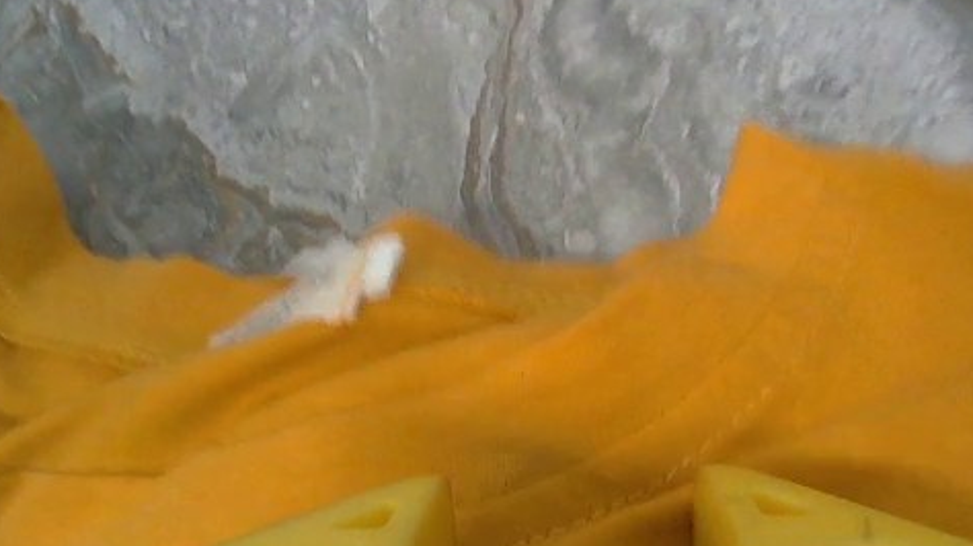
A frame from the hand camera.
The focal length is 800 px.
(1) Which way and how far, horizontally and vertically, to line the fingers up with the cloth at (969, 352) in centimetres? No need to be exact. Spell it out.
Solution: right by five centimetres; up by one centimetre
